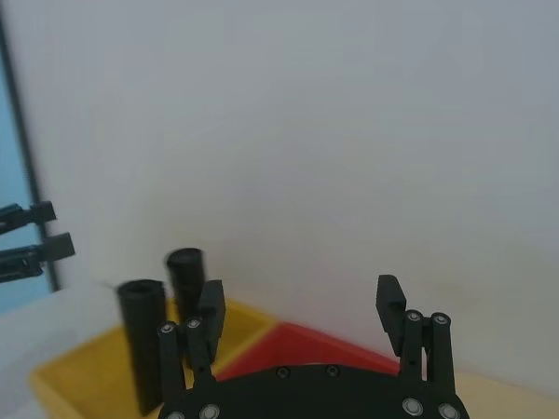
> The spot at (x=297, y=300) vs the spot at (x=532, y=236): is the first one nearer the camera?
no
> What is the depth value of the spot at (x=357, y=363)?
approximately 41.6 cm
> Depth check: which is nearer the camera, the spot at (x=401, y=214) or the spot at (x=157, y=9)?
the spot at (x=401, y=214)
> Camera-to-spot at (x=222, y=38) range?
approximately 44.9 cm
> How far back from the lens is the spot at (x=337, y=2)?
approximately 36.0 cm
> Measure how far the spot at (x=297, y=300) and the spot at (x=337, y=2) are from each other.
approximately 34.9 cm
